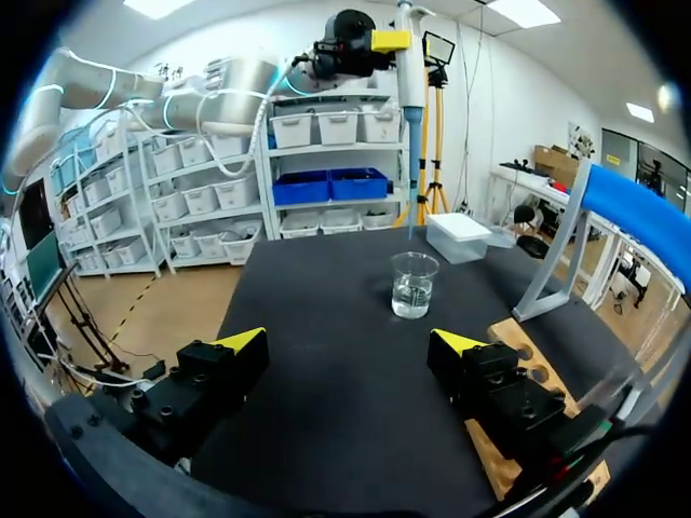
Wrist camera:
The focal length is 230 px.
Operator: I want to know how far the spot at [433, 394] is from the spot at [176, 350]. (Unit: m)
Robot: 1.53 metres.
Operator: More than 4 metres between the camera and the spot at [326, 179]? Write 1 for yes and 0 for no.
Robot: 0
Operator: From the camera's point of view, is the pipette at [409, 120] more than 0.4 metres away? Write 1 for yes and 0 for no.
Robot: 0
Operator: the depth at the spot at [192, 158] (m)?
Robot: 1.40 metres.
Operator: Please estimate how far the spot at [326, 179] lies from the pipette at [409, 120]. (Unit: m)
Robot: 1.79 metres.
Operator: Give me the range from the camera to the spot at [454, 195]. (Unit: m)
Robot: 2.34 metres.
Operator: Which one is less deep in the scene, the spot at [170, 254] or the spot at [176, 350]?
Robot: The spot at [176, 350].
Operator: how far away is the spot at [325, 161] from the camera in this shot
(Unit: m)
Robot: 2.05 metres.
